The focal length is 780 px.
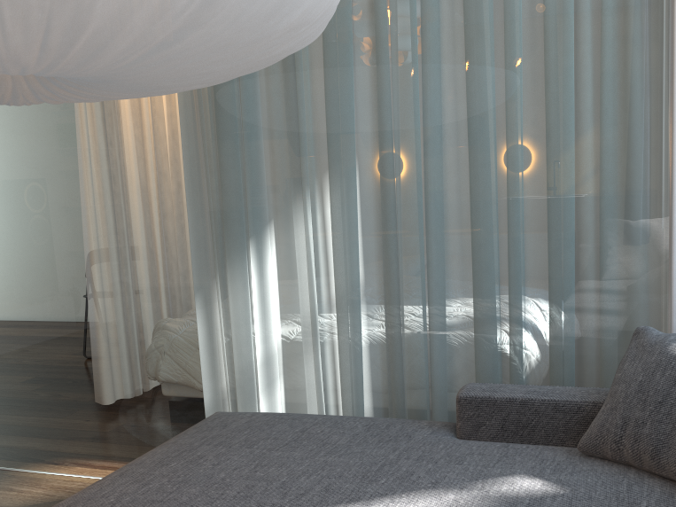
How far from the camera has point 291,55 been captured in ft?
9.15

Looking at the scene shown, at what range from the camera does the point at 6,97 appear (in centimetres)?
197

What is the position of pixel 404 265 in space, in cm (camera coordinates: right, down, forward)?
(23, 4, 272)

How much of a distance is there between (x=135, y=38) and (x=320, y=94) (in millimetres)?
1367

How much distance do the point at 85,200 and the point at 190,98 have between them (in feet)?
2.08

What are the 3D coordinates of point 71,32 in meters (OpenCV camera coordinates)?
(-0.44, -0.37, 1.36)

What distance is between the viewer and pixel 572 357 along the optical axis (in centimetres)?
253

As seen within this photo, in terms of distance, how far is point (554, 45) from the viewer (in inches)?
96.6

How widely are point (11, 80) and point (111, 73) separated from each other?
41 centimetres

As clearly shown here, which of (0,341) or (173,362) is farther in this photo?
(0,341)

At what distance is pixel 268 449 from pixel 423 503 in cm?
60

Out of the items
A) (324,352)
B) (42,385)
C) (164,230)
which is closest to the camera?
(324,352)

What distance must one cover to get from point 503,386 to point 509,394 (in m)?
0.08

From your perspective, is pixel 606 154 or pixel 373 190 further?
pixel 373 190

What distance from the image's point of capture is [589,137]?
2441 millimetres

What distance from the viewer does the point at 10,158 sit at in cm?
331

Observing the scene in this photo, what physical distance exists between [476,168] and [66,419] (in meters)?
2.05

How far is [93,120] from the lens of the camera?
314 cm

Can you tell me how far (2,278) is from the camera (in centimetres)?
341

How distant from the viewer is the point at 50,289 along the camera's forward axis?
332 cm

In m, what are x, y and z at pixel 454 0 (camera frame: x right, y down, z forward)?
(0.38, -0.81, 2.56)

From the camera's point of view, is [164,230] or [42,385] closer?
[164,230]

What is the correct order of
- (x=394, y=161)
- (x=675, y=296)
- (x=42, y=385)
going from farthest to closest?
1. (x=42, y=385)
2. (x=394, y=161)
3. (x=675, y=296)
